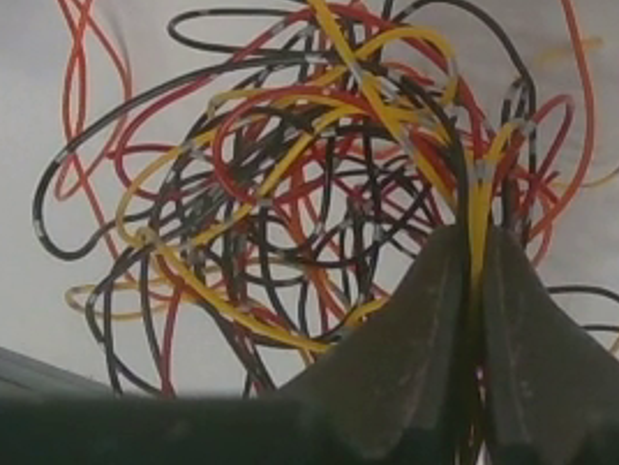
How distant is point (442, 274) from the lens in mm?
117

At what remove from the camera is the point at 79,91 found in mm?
326

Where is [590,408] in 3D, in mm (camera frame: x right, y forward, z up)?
(24, 75, -15)

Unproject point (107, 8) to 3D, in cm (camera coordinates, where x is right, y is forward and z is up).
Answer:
(-6.5, 30.4, 7.3)

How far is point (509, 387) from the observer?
8.3 centimetres

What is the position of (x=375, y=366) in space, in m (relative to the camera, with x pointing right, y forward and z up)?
(0.007, 0.090, -0.013)

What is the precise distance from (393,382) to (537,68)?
0.17 metres

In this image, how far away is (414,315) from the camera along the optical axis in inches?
4.06

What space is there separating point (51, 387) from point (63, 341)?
0.03m

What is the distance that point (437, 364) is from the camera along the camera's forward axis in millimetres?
89

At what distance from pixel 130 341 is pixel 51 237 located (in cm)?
5.0

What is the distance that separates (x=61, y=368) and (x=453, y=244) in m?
0.30

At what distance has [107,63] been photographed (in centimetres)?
31.4

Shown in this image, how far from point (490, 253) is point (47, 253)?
27.5cm

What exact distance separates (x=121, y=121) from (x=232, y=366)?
0.315 feet

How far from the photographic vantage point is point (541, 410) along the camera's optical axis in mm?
75

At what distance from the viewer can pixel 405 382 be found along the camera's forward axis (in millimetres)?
85

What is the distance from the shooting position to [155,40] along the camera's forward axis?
299 millimetres
